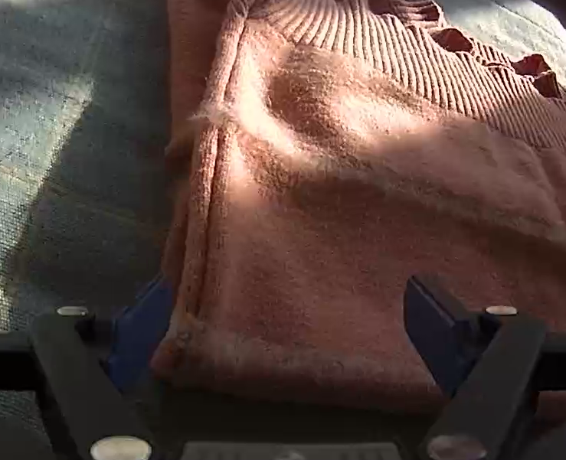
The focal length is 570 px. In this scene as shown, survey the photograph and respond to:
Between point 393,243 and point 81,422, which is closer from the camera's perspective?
point 81,422

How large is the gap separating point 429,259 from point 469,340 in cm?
15.9

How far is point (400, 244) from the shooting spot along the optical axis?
256 mm

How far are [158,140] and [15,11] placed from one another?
100 mm

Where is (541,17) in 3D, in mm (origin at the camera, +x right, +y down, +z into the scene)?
(296, -234, 568)

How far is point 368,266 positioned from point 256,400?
0.258 feet

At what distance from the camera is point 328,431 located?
0.684 ft

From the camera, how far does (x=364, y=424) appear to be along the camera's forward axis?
215 millimetres

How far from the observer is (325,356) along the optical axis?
20.7 centimetres

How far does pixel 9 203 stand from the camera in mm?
197

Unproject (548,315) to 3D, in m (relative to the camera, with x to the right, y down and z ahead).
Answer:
(0.139, 0.049, 0.278)

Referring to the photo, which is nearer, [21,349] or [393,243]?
[21,349]

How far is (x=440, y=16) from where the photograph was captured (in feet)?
1.354

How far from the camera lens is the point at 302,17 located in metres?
0.305

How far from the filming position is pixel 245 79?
254 mm

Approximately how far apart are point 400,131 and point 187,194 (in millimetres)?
129

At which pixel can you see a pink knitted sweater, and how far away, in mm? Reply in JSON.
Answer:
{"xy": [410, 184], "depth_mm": 269}

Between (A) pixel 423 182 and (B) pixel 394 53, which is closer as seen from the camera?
(A) pixel 423 182
